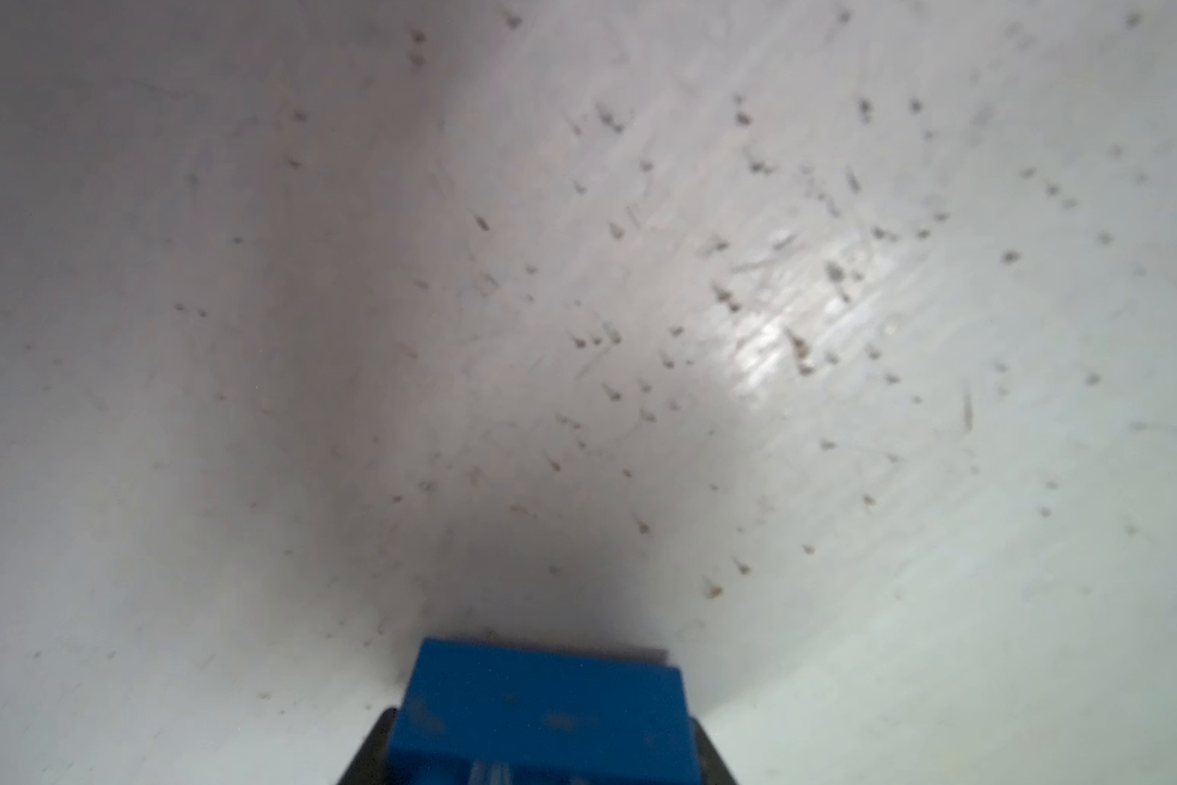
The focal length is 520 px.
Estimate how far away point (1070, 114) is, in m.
0.068
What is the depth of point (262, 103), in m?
0.076
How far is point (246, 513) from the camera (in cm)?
9.8
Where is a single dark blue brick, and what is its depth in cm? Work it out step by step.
Position in the image: (540, 723)
Opposite edges: (392, 726), (690, 726)
Size in the image = 690 - 392 = 298 px
True size ~ 4.6 cm
Depth = focal length * true size / size in the image = 520 * 4.6 / 298 = 8.0 cm
